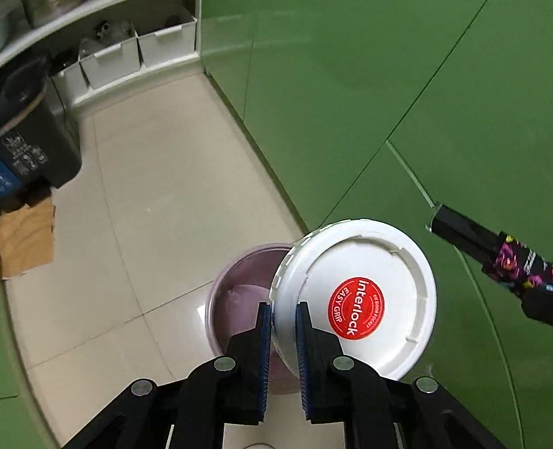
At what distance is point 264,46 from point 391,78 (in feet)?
1.064

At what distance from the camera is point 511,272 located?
98 millimetres

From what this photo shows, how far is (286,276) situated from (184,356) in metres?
0.557

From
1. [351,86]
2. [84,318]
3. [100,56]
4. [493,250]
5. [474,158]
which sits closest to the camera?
[493,250]

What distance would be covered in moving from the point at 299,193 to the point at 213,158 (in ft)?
1.013

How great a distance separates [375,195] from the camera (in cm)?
38.4

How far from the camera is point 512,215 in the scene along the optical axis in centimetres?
19.0

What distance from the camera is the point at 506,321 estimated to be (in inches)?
8.60

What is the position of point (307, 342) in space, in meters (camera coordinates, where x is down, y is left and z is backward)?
(0.042, -0.011, -0.089)

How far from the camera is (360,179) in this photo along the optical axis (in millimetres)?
400

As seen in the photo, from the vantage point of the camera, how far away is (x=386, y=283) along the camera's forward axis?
0.133m

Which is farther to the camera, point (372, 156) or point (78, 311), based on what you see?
point (78, 311)

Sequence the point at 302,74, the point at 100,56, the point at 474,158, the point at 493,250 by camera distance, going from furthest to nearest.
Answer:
1. the point at 100,56
2. the point at 302,74
3. the point at 474,158
4. the point at 493,250

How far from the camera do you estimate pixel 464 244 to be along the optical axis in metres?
0.124

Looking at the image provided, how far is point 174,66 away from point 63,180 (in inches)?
22.00

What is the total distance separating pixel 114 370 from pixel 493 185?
78.9 centimetres

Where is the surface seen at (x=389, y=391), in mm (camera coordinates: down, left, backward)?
(51, -35, -65)

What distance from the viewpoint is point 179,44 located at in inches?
30.06

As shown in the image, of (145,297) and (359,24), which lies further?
(145,297)

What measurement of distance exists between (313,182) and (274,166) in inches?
7.00

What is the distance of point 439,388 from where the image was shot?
5.7cm

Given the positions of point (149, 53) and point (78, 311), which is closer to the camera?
point (78, 311)

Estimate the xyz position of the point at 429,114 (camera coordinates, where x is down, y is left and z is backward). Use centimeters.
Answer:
(-12.3, -16.4, -24.0)
